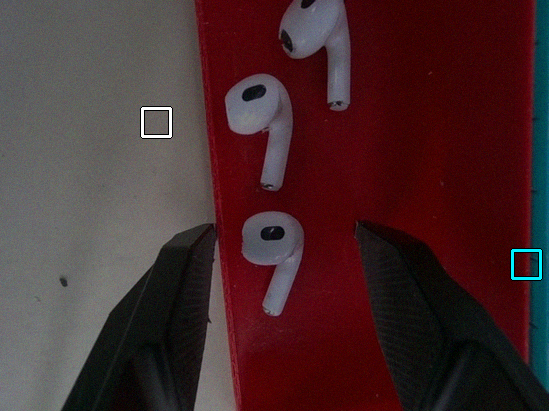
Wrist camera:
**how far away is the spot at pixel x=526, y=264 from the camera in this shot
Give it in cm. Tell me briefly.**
8.3 centimetres.

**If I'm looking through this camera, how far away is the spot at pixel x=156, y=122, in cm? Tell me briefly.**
About 11.4 centimetres.

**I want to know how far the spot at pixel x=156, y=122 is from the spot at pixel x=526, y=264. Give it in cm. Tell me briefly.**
Close to 11.5 centimetres.

